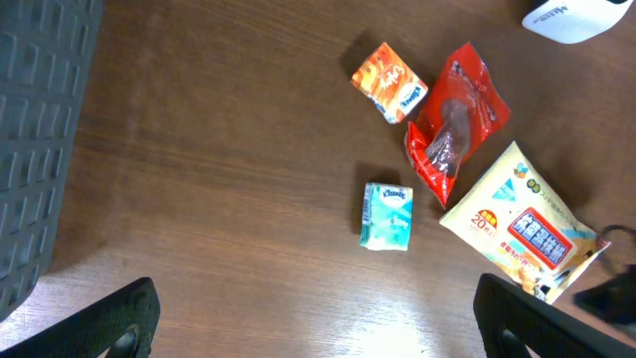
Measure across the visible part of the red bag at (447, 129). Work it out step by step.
True size ≈ 14.6 cm
Opposite edges: (416, 172), (488, 74)
Size in the image = sqrt((488 - 416)^2 + (172 - 74)^2) = 122 px
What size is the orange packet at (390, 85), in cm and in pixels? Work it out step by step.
True size ≈ 7.3 cm
Opposite edges: (366, 60), (412, 108)
Size in the image = sqrt((412 - 366)^2 + (108 - 60)^2) = 66 px
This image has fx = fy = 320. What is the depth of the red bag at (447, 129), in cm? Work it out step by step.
Depth = focal length * true size / size in the image = 320 * 14.6 / 122 = 38.3 cm
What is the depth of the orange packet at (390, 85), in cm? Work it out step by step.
Depth = focal length * true size / size in the image = 320 * 7.3 / 66 = 35.4 cm
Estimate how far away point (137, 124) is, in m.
0.335
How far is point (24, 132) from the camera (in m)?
0.234
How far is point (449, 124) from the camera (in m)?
0.364
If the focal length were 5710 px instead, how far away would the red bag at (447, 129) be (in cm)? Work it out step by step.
Depth = focal length * true size / size in the image = 5710 * 14.6 / 122 = 683.3 cm
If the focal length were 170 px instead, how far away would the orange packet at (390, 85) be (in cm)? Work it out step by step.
Depth = focal length * true size / size in the image = 170 * 7.3 / 66 = 18.8 cm
